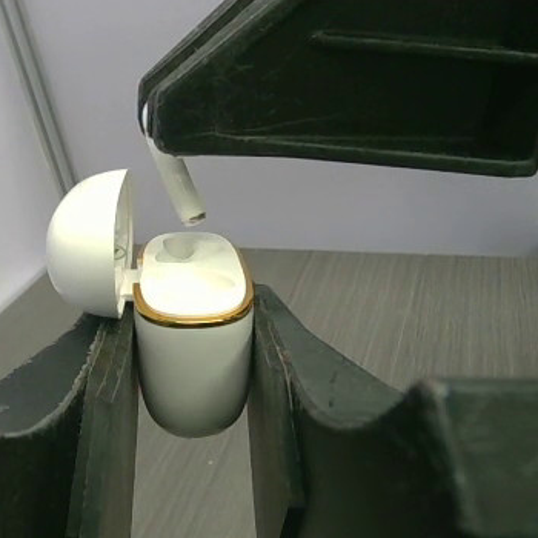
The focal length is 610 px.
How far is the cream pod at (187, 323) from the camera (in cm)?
11.9
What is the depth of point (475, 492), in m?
0.03
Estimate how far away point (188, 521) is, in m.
0.49
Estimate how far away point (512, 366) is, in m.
0.57
